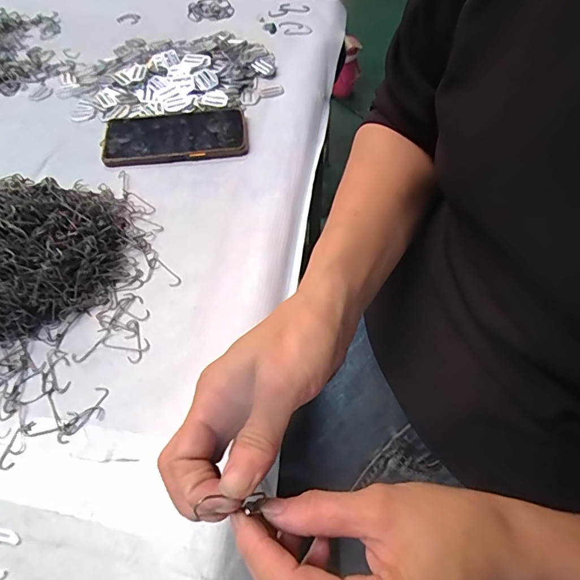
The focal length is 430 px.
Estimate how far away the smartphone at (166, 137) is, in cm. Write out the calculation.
Edges: (102, 145), (247, 131)
Actual size across the view ~ 17.7 cm
Size in the image = sqrt((247 - 102)**2 + (145 - 131)**2) = 146 px
Distance from the camera = focal length * actual size / size in the image = 430 * 17.7 / 146 = 52.1 cm
